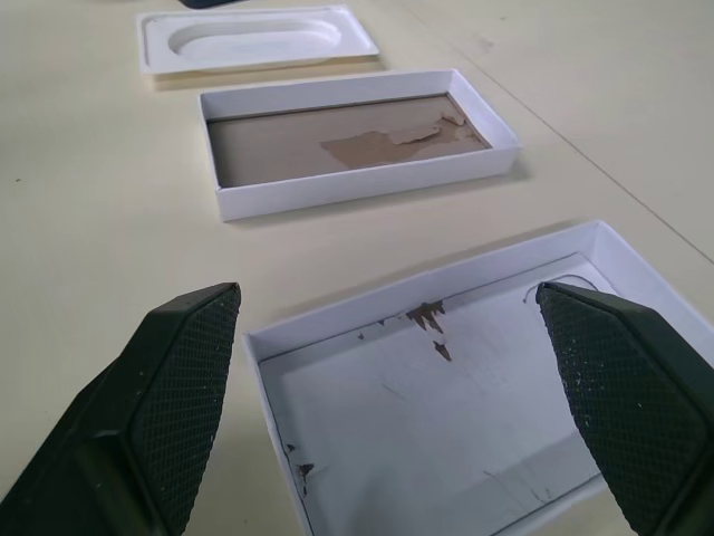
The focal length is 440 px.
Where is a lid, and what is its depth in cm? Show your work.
Position in the image: (180, 41)
Edges: (140, 44), (366, 33)
Apparent size = √((366 - 140)² + (44 - 33)²) = 226 px
Real size ≈ 18.5 cm
Depth = focal length × real size / apparent size = 440 × 18.5 / 226 = 36.0 cm
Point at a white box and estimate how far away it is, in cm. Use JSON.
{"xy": [298, 192], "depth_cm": 23.4}
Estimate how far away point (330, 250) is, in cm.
22.8
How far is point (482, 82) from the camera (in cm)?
35.1
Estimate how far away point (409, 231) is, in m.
0.241
